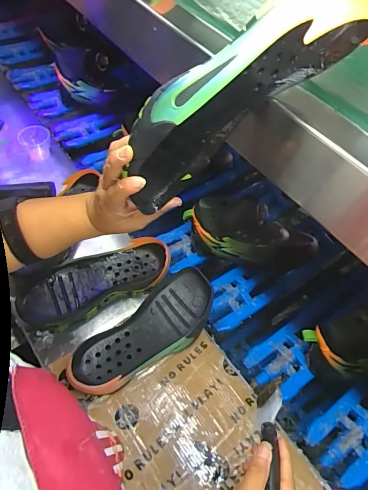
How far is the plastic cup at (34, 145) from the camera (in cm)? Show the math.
Edges: (35, 125), (35, 161)
Actual span: about 7.9 cm
Span in pixels = 161 - 125 = 36 px
Focal length: about 380 px
Distance = focal length * actual span / span in pixels = 380 * 7.9 / 36 = 83.4 cm
